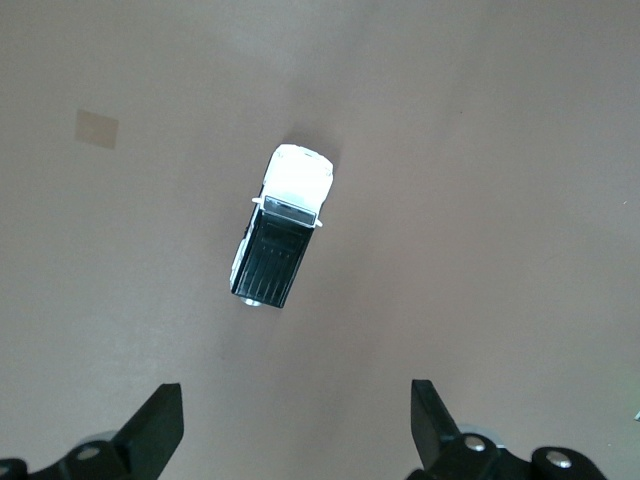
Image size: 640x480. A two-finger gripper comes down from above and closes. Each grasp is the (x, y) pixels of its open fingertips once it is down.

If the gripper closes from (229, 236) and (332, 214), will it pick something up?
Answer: Yes

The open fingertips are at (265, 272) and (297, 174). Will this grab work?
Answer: No

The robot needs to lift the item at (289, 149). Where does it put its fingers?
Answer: [[242, 209], [326, 234]]

